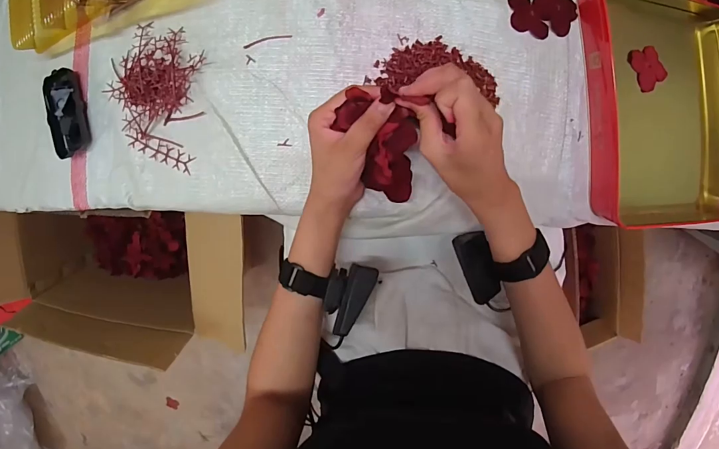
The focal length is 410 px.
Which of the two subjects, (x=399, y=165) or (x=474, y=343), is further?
(x=474, y=343)

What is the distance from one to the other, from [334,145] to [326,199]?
5.0 cm

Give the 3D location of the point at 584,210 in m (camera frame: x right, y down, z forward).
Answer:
(0.253, -0.017, 0.410)

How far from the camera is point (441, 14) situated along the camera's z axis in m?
0.370

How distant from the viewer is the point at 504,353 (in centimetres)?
42.8

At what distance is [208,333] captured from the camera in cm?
68.9

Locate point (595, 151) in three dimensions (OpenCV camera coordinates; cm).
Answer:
(25.1, -7.9, 37.9)

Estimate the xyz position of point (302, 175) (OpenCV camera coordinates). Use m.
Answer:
(-0.057, -0.050, 0.412)

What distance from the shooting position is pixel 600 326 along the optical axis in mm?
820

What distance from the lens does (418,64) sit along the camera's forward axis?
0.370m

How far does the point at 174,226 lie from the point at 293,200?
2.090 ft

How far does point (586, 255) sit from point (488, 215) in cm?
62.1

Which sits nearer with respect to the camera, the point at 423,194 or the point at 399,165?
the point at 399,165

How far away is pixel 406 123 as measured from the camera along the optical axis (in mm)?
331

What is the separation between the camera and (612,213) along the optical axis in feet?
1.176

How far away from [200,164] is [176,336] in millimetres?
452

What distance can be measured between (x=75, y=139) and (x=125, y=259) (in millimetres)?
598

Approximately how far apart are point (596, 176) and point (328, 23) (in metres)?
0.320

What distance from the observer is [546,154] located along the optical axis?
39.3cm

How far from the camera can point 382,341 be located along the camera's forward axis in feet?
1.388
